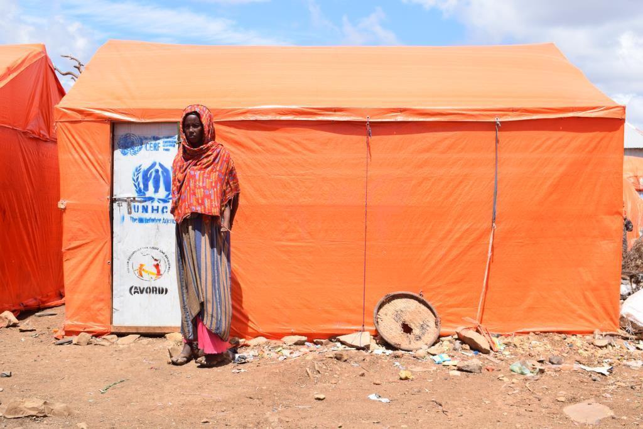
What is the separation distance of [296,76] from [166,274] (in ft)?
7.51

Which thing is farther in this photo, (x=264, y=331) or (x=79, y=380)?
(x=264, y=331)

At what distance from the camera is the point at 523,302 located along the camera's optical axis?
17.9 feet

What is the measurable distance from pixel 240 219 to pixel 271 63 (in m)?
1.78

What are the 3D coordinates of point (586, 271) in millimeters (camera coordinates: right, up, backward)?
(2445, -528, -5453)

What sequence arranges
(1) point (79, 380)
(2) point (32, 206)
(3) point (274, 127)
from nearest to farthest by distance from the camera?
(1) point (79, 380), (3) point (274, 127), (2) point (32, 206)

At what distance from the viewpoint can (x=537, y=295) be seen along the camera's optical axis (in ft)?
17.9

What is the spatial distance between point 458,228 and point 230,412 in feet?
8.84

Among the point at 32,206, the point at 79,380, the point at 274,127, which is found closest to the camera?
the point at 79,380

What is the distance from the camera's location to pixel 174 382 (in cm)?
443

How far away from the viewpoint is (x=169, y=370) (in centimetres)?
471

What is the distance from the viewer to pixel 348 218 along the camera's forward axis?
17.7 ft

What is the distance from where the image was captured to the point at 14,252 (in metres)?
6.51

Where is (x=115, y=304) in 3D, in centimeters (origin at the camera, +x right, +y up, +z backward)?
(-192, -85, -552)

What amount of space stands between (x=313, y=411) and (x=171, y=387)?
1142 millimetres

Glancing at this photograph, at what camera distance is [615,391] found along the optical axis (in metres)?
4.23

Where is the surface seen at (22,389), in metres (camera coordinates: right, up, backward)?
(-2.16, -1.26, -4.26)

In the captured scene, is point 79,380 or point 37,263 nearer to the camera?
point 79,380

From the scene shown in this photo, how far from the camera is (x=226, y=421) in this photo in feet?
12.0

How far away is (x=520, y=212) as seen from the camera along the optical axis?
17.7 feet

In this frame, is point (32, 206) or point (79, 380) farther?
point (32, 206)

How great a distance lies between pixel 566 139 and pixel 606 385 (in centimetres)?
221

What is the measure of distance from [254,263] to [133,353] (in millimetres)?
1306
